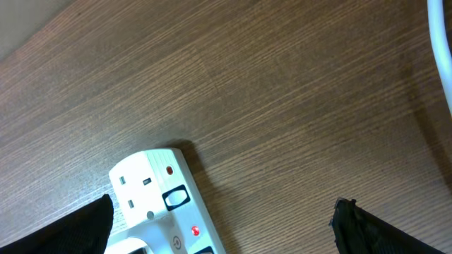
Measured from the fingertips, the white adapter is 3.6in away.
